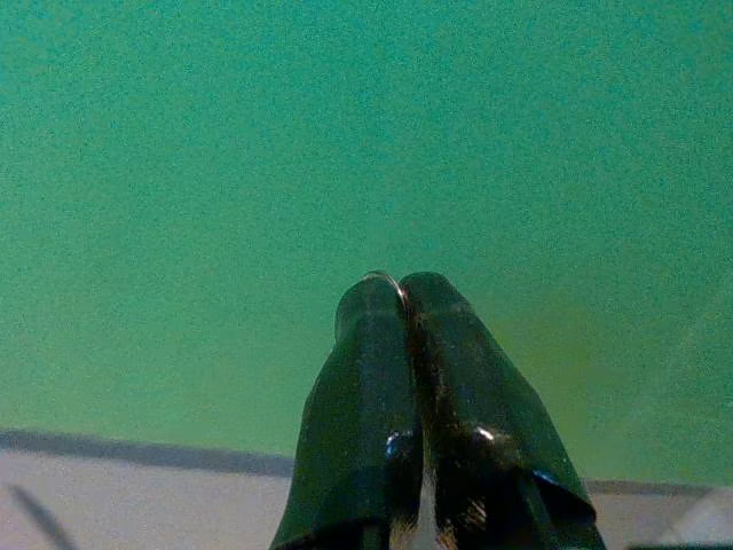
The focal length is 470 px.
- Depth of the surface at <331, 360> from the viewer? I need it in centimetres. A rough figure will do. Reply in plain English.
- The estimated depth of the surface at <331, 360> from the camera is 7 centimetres.
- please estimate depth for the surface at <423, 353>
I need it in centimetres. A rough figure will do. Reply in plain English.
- The surface at <423, 353> has a depth from the camera of 7 centimetres.
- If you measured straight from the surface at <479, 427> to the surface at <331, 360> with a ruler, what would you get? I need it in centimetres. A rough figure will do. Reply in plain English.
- The segment joining the surface at <479, 427> and the surface at <331, 360> has a length of 2 centimetres.
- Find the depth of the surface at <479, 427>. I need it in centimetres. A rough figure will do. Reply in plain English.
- Looking through the camera, the surface at <479, 427> is about 6 centimetres away.
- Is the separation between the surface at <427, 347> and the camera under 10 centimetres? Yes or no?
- Yes
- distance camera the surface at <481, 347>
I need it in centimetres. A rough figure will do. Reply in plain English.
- Measured from the camera, the surface at <481, 347> is 7 centimetres away.
